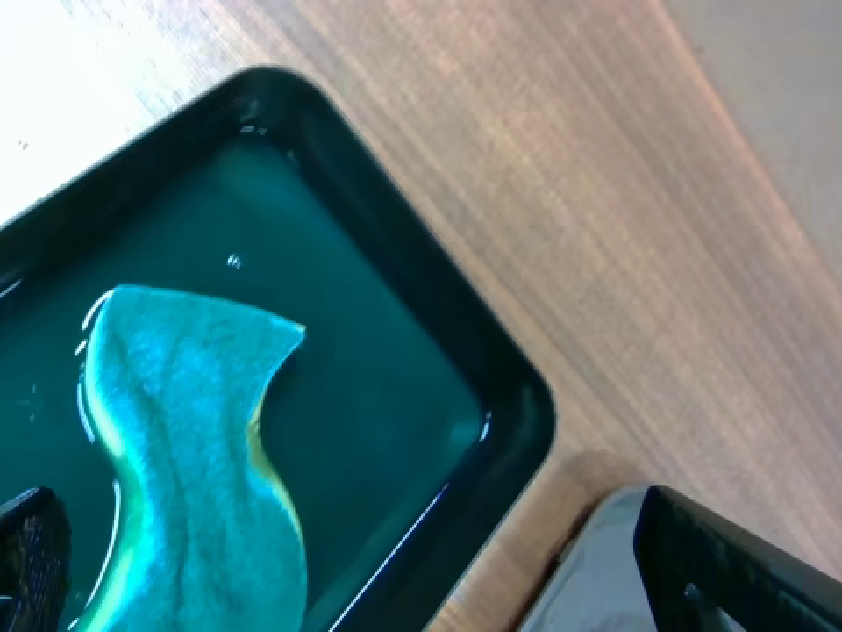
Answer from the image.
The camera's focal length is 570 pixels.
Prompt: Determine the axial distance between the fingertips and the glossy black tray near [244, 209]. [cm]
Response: 15.5 centimetres

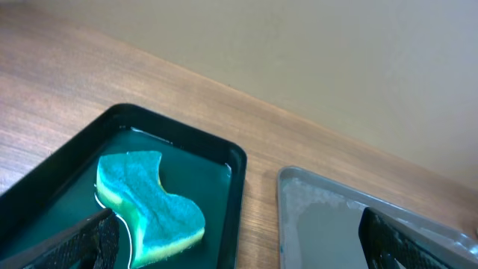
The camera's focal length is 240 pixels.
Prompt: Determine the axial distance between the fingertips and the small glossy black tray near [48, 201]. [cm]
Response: 10.0 centimetres

